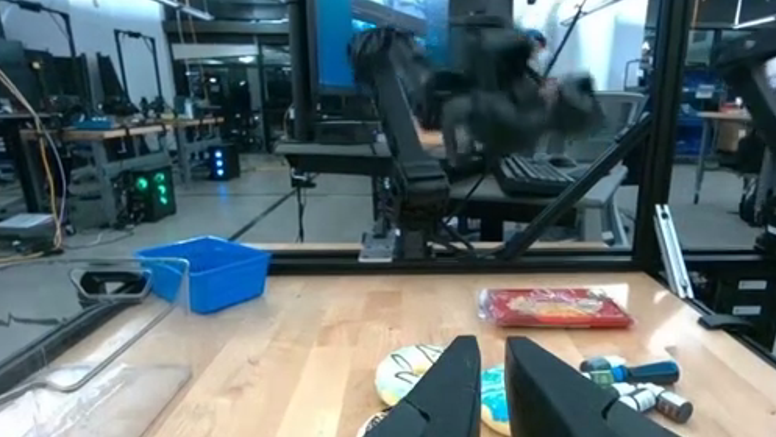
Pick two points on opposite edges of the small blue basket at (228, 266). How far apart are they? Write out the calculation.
Real size ≈ 14.8 cm
Edge pixels: (152, 286), (268, 261)
Size in the image = √((268 − 152)² + (286 − 261)²) = 119 px
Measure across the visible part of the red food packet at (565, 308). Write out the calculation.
Real size ≈ 16.4 cm
Edge pixels: (481, 308), (620, 308)
Size in the image = 620 − 481 = 139 px
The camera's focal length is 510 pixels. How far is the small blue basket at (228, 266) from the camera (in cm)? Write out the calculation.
Depth = focal length × real size / size in the image = 510 × 14.8 / 119 = 63.4 cm
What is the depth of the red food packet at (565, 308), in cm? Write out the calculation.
Depth = focal length × real size / size in the image = 510 × 16.4 / 139 = 60.2 cm
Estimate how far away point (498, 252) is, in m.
0.763
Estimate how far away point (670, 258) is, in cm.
70.6
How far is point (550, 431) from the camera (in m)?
0.074
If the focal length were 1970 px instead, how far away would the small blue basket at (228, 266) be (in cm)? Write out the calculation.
Depth = focal length × real size / size in the image = 1970 × 14.8 / 119 = 245.0 cm
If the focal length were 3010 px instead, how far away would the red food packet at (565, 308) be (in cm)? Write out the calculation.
Depth = focal length × real size / size in the image = 3010 × 16.4 / 139 = 355.1 cm
